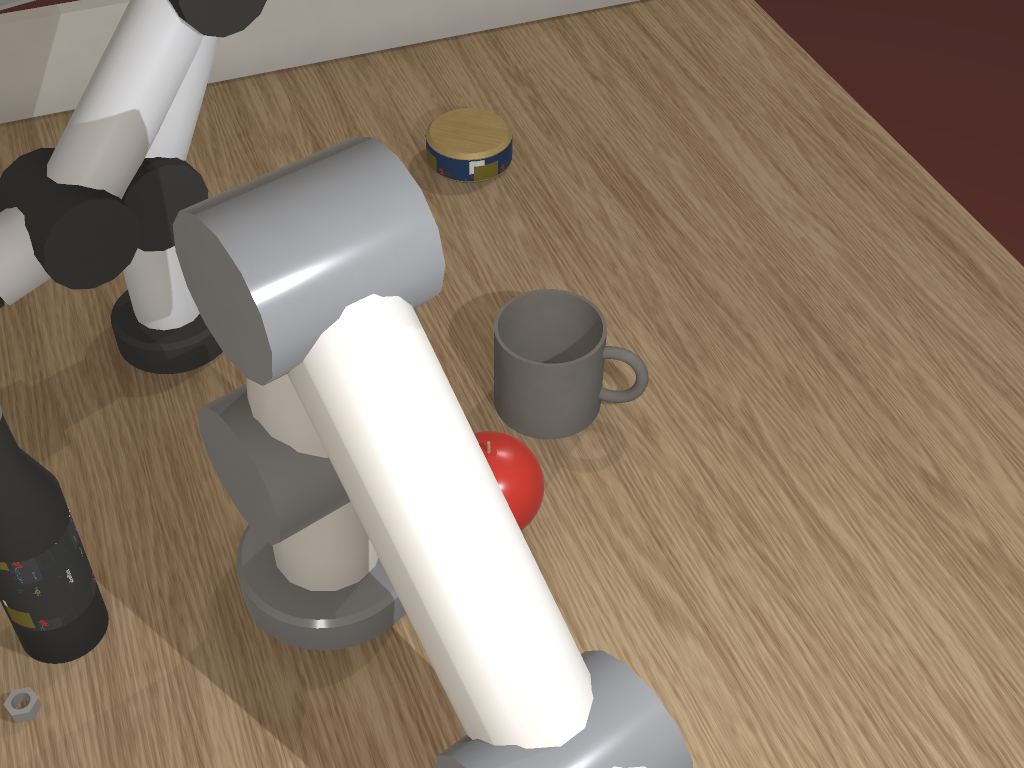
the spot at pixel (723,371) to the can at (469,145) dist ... 35cm
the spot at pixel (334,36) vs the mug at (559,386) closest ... the mug at (559,386)
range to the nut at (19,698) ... 85cm
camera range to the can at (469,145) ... 124cm
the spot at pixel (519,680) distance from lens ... 67cm
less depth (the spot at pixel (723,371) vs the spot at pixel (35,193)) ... the spot at pixel (35,193)
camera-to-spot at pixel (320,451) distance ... 76cm
